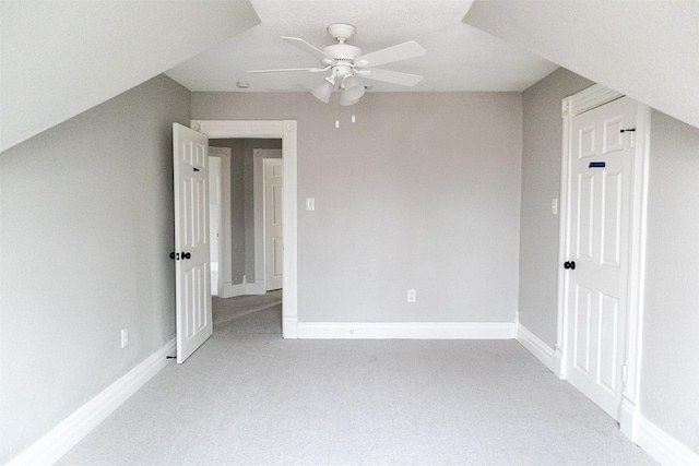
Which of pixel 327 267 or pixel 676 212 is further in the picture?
pixel 327 267

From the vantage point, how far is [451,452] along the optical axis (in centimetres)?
222

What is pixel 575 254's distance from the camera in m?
3.03

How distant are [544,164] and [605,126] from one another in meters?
0.86

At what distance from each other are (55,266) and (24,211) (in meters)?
0.35

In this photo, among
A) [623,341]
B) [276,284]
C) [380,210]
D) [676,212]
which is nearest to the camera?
[676,212]

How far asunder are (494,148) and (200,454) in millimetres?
3480

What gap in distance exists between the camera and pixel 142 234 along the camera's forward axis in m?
3.09

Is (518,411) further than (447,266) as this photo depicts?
No

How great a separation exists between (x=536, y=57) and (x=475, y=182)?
1.29m

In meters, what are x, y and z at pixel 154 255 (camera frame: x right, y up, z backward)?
(-1.52, -0.18, -3.27)

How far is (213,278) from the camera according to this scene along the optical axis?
25.0 ft

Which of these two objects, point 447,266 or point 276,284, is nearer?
point 447,266

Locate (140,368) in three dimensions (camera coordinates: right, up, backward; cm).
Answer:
(-151, -98, -302)

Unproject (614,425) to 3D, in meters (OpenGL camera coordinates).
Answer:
(1.58, -1.15, -2.50)

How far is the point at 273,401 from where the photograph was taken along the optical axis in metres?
2.79

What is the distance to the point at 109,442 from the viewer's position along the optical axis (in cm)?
230

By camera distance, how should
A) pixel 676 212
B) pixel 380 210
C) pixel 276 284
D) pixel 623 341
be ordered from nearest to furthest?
1. pixel 676 212
2. pixel 623 341
3. pixel 380 210
4. pixel 276 284

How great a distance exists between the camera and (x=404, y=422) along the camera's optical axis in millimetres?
2521

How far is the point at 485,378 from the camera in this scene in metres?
3.18

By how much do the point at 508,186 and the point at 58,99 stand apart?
11.9 feet

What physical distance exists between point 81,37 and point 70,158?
1.06m

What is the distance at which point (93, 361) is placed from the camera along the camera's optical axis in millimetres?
2504
